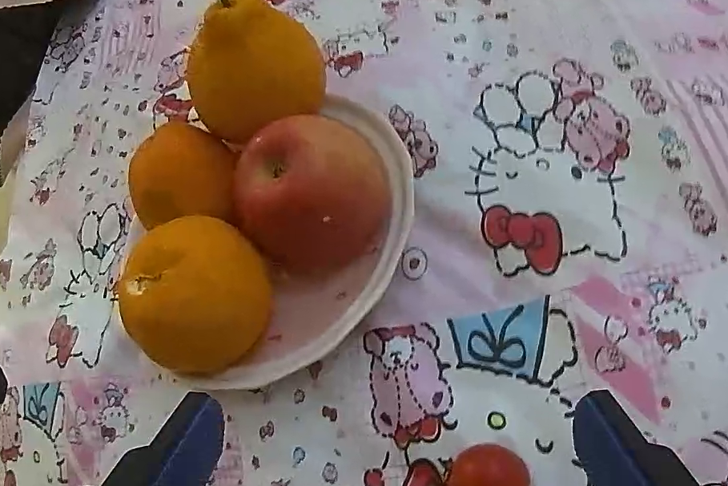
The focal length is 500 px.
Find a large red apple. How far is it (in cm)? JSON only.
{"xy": [312, 196], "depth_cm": 23.1}
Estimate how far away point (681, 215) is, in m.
0.222
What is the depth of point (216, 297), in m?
0.218
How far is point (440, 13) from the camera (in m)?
0.334
